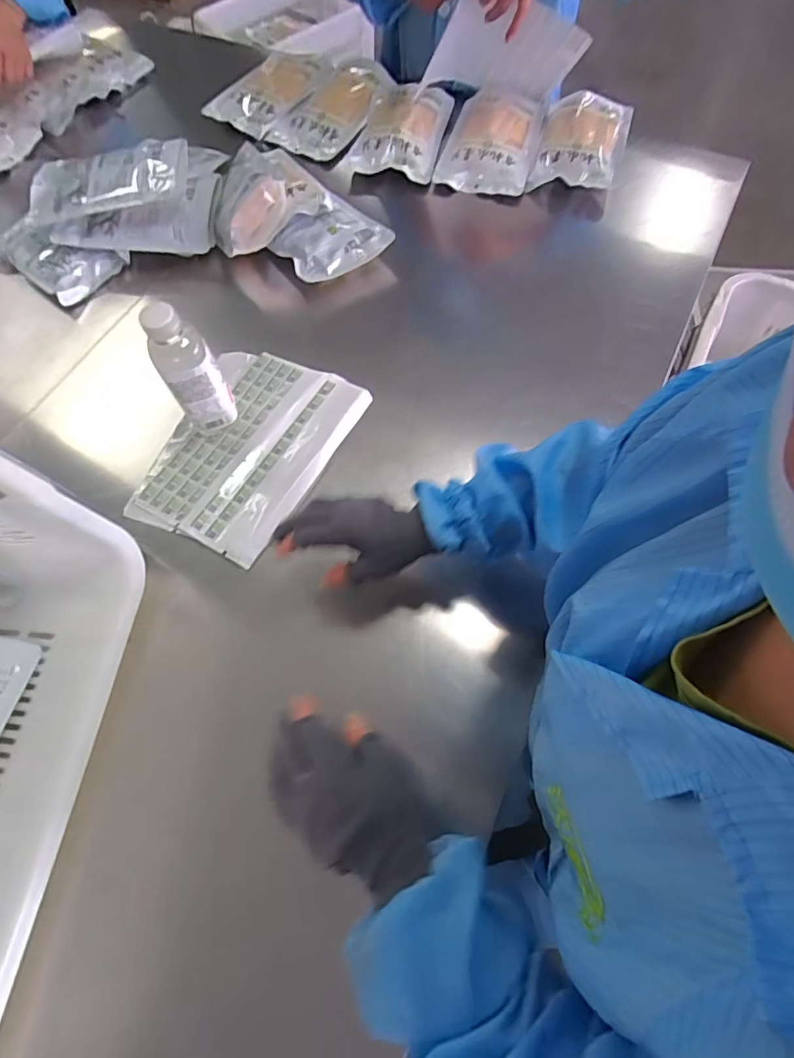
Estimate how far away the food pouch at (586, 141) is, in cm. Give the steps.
Edges: (525, 192), (633, 109)
True size ≈ 24.6 cm
Size in pixels = √((633 - 525)² + (192 - 109)²) = 136 px
Focal length ≈ 490 px
Distance = focal length · true size / size in pixels = 490 · 24.6 / 136 = 88.6 cm
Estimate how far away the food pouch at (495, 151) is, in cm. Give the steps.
Edges: (505, 94), (475, 195)
True size ≈ 19.4 cm
Size in pixels = √((505 - 475)² + (195 - 94)²) = 105 px
Distance = focal length · true size / size in pixels = 490 · 19.4 / 105 = 90.5 cm
